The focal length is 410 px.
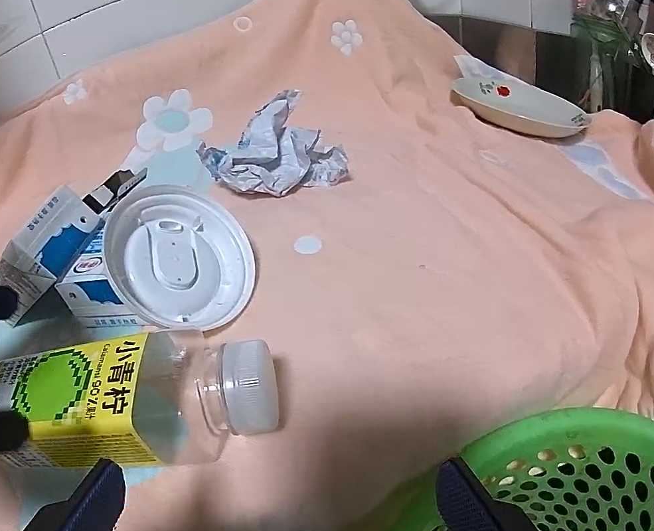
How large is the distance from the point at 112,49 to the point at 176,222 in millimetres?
386

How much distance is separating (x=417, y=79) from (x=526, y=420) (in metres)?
0.427

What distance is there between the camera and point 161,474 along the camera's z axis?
0.157 metres

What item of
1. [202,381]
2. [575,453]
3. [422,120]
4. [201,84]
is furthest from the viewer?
[201,84]

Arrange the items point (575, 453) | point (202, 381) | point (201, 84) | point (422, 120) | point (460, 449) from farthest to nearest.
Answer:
point (201, 84)
point (422, 120)
point (575, 453)
point (460, 449)
point (202, 381)

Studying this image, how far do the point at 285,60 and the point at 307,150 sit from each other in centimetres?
23.8

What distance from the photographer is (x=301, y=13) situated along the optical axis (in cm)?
46.3

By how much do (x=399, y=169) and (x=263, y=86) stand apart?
0.816 ft

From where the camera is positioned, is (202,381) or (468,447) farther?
(468,447)

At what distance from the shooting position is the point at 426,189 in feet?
1.048

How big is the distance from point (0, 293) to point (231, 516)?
154 mm

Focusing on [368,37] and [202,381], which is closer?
[202,381]

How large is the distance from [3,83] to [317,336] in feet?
1.793

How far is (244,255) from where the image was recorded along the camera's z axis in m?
0.255

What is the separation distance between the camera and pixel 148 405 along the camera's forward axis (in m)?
0.145

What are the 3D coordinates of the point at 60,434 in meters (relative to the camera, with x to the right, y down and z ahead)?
(-0.112, 0.067, 0.134)

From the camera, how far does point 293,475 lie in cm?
15.7

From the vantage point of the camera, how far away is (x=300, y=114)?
47.4 cm

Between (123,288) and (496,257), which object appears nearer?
(123,288)

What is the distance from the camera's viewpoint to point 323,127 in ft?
1.475

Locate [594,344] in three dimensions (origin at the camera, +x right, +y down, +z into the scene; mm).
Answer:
(155, 36, 196)

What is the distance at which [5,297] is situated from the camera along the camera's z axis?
0.507ft

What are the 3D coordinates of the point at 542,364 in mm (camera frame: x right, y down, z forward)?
(114, 45, 189)
